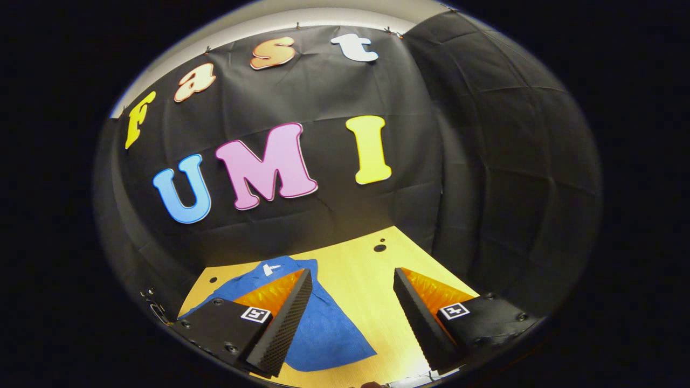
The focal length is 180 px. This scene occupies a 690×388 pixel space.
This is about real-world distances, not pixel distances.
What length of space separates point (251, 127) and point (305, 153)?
0.26 meters

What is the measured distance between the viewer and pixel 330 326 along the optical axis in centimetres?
34.3

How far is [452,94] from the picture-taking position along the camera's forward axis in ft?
1.99

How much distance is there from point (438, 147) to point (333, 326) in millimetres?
978

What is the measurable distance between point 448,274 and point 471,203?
471 millimetres

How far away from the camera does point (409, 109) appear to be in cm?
69.9

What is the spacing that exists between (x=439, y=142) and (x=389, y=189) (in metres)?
0.42

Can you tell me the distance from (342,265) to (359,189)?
37.1 cm

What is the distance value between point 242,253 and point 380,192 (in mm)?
750

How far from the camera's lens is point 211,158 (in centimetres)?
53.0

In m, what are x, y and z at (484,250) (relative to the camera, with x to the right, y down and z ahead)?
(0.739, 0.315, 0.656)

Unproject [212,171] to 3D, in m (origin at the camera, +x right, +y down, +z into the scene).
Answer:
(-0.552, -0.125, 0.548)

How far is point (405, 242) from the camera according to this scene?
702 mm

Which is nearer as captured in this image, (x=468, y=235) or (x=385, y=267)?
(x=385, y=267)

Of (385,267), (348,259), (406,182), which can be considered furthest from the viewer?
(406,182)

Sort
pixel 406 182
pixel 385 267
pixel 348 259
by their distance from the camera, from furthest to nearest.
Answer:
pixel 406 182
pixel 348 259
pixel 385 267

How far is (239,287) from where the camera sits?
529 mm

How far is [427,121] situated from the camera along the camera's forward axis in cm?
74.2

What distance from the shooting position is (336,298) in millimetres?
466

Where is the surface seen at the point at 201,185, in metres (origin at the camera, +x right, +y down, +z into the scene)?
(-0.623, -0.062, 0.545)

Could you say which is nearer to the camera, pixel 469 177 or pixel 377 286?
pixel 377 286

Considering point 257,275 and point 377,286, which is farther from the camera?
point 257,275

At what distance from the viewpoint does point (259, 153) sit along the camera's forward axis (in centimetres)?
58.6
